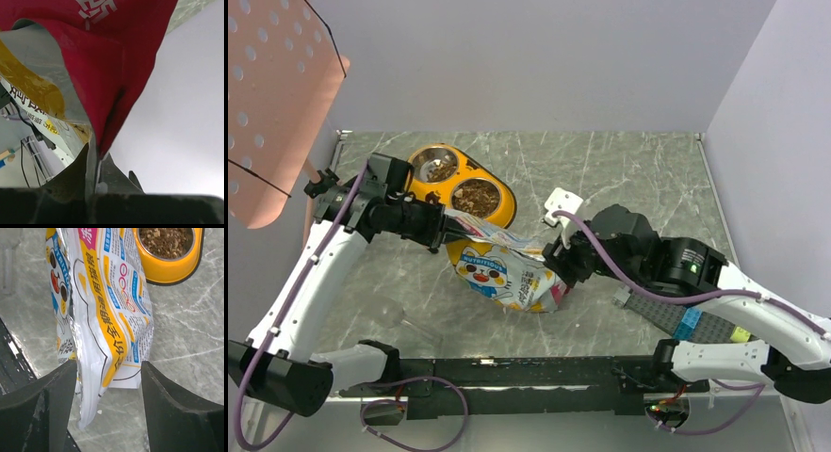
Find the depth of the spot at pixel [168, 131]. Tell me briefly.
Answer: Somewhere near 0.813 metres.
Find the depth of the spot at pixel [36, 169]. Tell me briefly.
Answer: Somewhere near 0.921 metres.
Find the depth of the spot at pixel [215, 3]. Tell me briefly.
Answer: Somewhere near 0.780 metres.
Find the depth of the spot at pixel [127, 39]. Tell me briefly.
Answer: Somewhere near 0.109 metres.
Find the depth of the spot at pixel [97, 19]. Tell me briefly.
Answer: Somewhere near 0.113 metres.
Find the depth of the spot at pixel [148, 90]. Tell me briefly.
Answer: Somewhere near 0.839 metres.
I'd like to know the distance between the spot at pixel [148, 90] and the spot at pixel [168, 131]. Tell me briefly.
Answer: About 0.159 metres, straight-line.
